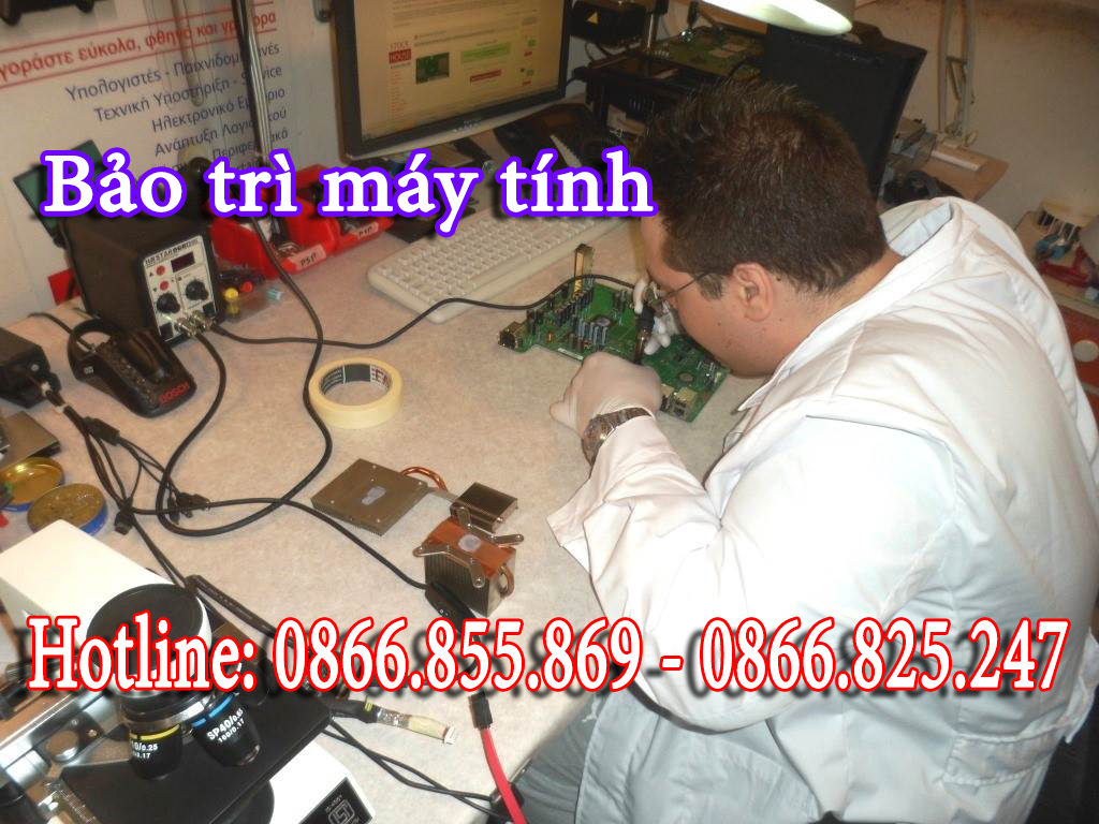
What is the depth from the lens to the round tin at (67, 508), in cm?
73.0
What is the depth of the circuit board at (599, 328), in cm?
103.3
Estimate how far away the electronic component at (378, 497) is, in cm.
78.2
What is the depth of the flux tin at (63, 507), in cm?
73.0
